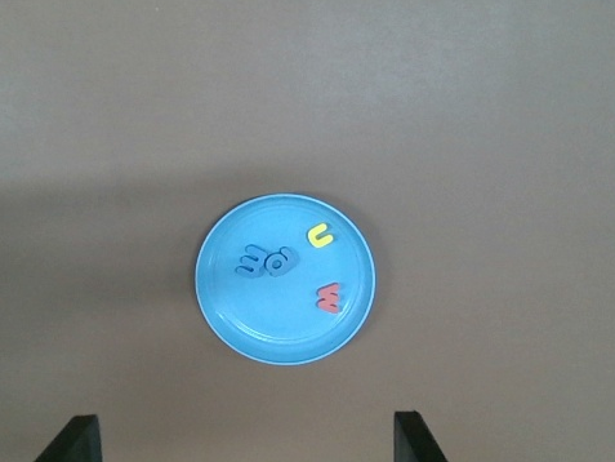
Width across the blue plate, please. Approx. 20 centimetres.
